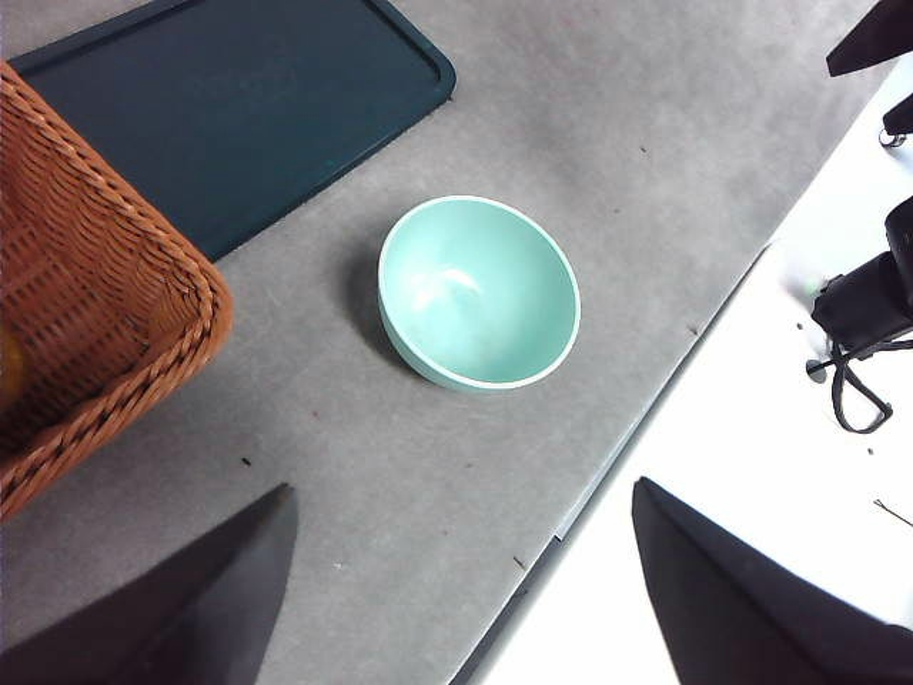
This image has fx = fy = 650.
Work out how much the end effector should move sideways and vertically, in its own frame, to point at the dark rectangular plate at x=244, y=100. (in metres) left 0.144 m and up 0.071 m
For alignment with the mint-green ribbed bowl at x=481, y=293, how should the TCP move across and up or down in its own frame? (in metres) right 0.008 m and down 0.045 m
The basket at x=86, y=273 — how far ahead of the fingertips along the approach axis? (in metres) roughly 0.220 m
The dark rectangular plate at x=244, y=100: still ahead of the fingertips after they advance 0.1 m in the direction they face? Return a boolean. true
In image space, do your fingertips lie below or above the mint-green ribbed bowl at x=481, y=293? below
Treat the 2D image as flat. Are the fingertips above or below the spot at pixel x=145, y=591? above
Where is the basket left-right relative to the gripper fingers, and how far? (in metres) left 0.196 m
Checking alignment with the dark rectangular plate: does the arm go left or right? left
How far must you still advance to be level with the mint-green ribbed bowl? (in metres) roughly 0.300 m
